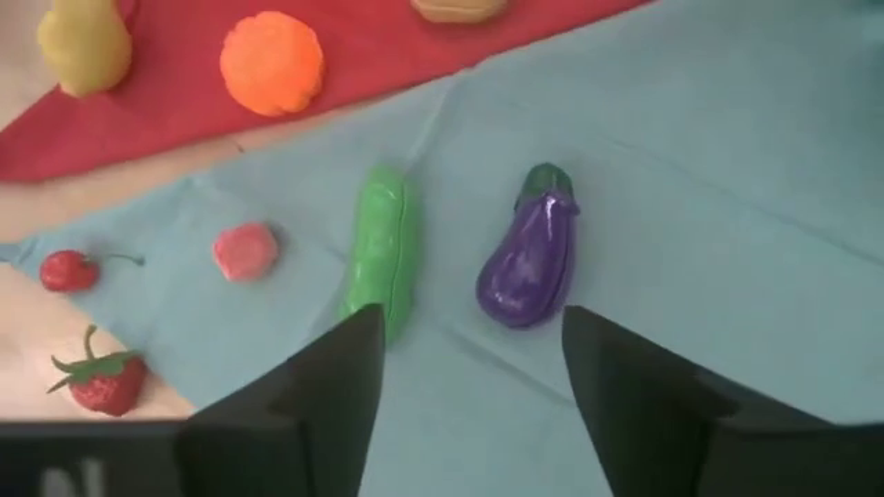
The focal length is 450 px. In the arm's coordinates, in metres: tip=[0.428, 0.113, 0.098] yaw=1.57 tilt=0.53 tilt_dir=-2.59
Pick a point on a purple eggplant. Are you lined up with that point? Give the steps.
Purple eggplant: pixel (528, 260)
Going straight down, the gripper lands at: (522, 308)
Offset right in the picture: about 0.003 m
Offset up in the picture: about 0.020 m
Picture right, in the arm's axes = (cos(yaw), sin(yaw)) = (cos(1.57), sin(1.57)) = (0.001, 1.000)
Picture up, in the arm's axes = (-sin(yaw), cos(yaw)) = (-1.000, 0.001)
Move = offset right * picture right + offset up * picture up = 0.003 * (0.001, 1.000) + 0.020 * (-1.000, 0.001) = (-0.020, 0.003) m
Target = tip + move = (0.428, 0.113) + (-0.020, 0.003) = (0.408, 0.116) m
Length of the move = sqrt((-0.020)^2 + 0.003^2) = 0.02022 m
Lined up (within 0.02 m)? 0.02022 >= 0.02, so no
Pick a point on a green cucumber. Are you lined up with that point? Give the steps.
Green cucumber: pixel (381, 269)
Going straight down, the gripper lands at: (522, 308)
Offset right in the picture: about -0.062 m
Offset up in the picture: about 0.017 m
Picture right, in the arm's axes = (cos(yaw), sin(yaw)) = (cos(1.57), sin(1.57)) = (0.001, 1.000)
Picture up, in the arm's axes = (-sin(yaw), cos(yaw)) = (-1.000, 0.001)
Move = offset right * picture right + offset up * picture up = -0.062 * (0.001, 1.000) + 0.017 * (-1.000, 0.001) = (-0.017, -0.062) m
Target = tip + move = (0.428, 0.113) + (-0.017, -0.062) = (0.411, 0.051) m
Length of the move = sqrt((-0.017)^2 + (-0.062)^2) = 0.064 m
Lined up (within 0.02 m)? 0.064 >= 0.02, so no
